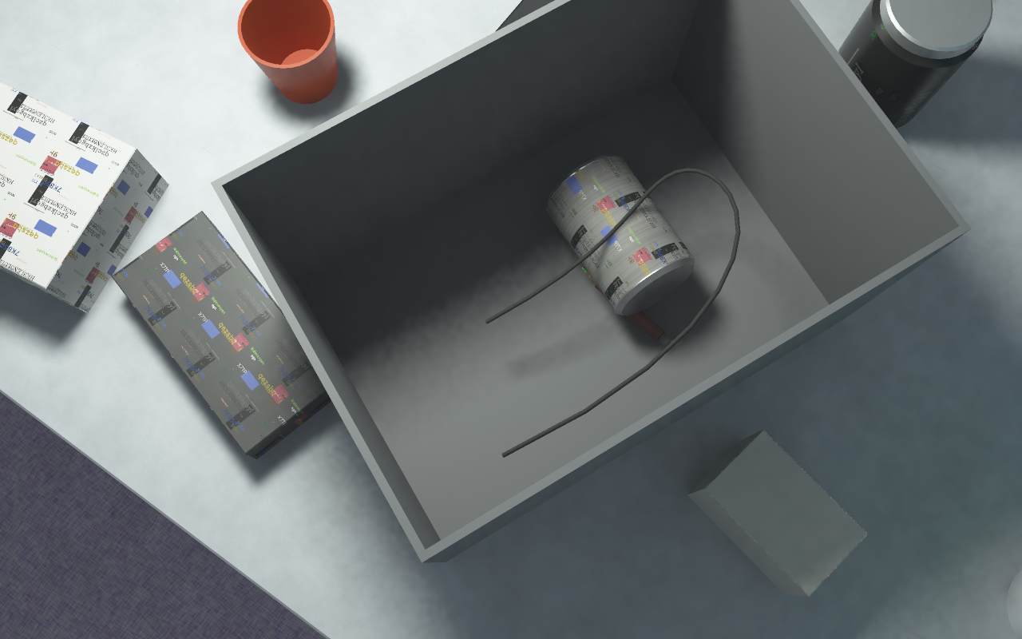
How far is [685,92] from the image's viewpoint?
2.697 feet

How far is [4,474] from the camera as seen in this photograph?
5.311 ft

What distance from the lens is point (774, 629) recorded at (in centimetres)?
72.4

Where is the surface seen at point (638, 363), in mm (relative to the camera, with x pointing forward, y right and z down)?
(772, 104, 35)

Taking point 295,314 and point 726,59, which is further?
point 726,59

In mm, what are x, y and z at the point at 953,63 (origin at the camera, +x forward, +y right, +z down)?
(715, 333, -193)

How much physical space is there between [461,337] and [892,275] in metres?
0.343

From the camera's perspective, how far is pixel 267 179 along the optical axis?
1.966 ft

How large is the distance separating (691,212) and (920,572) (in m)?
0.337

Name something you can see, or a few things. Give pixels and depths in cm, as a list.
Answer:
- box (224, 335): 74.0 cm

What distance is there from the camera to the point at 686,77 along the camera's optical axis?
0.805 m

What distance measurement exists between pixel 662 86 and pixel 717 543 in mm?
391

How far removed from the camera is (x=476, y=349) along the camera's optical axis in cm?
77.4

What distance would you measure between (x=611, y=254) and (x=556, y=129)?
137mm

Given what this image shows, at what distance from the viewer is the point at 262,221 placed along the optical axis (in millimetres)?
648

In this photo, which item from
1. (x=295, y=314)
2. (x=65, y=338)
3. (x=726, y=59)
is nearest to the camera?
(x=295, y=314)

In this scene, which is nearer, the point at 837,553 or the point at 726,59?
the point at 837,553

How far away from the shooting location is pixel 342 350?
2.535ft
